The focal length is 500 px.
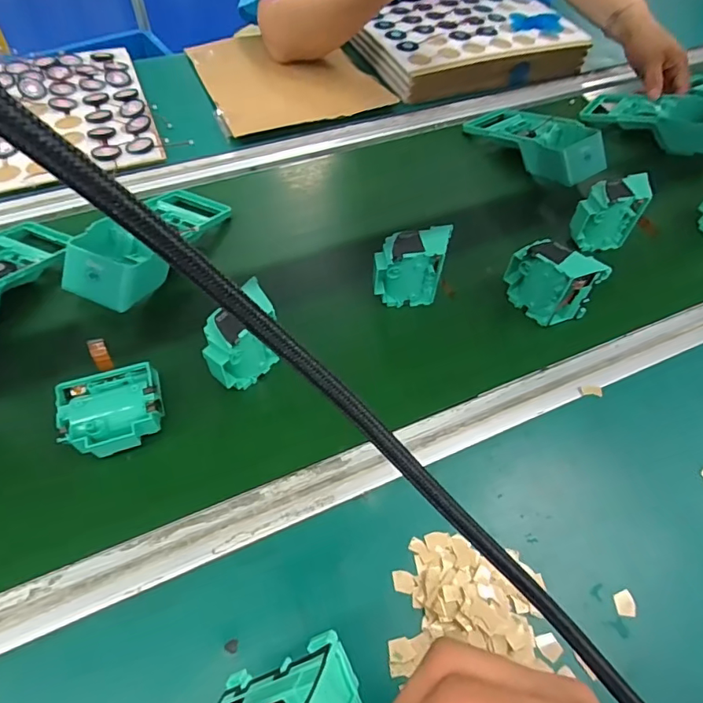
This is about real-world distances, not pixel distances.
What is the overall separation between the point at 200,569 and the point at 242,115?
1.895 ft

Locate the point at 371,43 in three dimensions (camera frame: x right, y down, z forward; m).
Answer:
(0.031, -0.472, 0.760)

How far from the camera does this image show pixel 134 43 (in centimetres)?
128.0

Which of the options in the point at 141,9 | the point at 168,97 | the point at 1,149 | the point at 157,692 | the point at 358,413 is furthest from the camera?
the point at 141,9

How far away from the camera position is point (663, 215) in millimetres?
730

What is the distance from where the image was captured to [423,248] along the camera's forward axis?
46.6 cm

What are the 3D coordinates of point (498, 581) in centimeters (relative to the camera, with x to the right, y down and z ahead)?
(10.8, 16.9, 36.4)

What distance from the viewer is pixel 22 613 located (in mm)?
341

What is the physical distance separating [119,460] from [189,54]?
0.691 metres

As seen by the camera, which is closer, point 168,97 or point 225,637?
point 225,637

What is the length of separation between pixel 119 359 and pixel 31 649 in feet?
0.770

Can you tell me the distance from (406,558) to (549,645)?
0.112m

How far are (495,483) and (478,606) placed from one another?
0.098 meters

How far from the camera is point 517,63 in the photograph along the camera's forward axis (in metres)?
0.744

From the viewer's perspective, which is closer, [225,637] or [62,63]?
[225,637]

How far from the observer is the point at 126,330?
0.492m

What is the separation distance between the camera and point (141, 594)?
1.151 feet

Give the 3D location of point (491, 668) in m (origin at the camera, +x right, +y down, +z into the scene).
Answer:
(0.053, 0.119, 0.186)

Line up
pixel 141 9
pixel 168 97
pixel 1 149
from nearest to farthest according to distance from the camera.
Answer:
pixel 1 149 < pixel 168 97 < pixel 141 9

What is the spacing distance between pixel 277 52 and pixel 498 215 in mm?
445

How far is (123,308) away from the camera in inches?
18.68

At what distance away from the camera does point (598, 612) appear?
0.359 metres

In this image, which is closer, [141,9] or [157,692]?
[157,692]
